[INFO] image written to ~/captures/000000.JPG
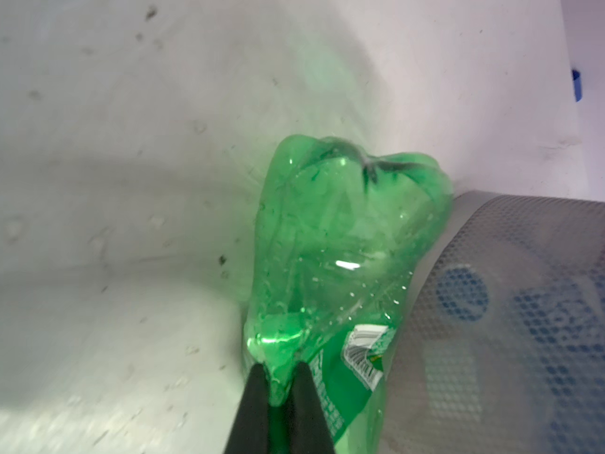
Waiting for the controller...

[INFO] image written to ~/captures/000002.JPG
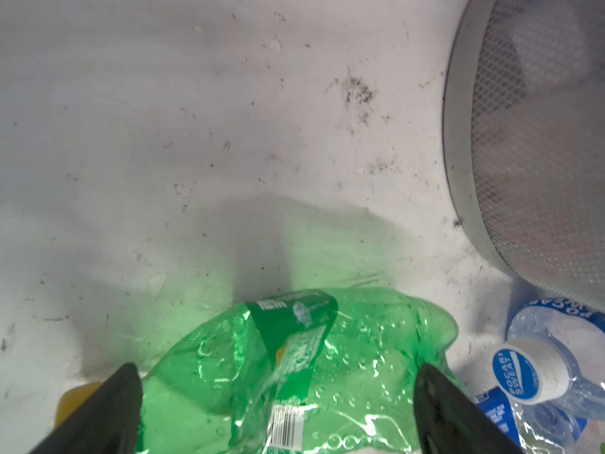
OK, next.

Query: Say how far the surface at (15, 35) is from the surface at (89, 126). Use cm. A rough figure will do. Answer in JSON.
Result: {"answer_cm": 3}
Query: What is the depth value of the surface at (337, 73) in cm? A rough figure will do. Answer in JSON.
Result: {"answer_cm": 15}
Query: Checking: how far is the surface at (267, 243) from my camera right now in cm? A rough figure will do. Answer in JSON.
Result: {"answer_cm": 15}
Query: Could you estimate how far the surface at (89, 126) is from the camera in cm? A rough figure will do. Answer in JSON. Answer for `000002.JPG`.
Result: {"answer_cm": 11}
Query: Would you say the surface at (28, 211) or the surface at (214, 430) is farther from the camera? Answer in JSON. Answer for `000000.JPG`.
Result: {"answer": "surface at (214, 430)"}
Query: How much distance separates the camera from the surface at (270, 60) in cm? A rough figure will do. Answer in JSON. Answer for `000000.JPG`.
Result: {"answer_cm": 10}
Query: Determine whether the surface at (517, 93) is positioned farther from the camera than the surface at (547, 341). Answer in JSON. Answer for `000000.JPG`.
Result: {"answer": true}
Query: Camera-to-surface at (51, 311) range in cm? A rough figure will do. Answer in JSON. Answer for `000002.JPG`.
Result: {"answer_cm": 11}
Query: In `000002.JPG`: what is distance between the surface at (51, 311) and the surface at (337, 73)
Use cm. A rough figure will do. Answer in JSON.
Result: {"answer_cm": 15}
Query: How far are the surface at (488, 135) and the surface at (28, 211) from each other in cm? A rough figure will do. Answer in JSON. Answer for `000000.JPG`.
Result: {"answer_cm": 24}
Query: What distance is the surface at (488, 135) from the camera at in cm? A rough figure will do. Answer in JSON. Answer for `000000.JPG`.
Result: {"answer_cm": 22}
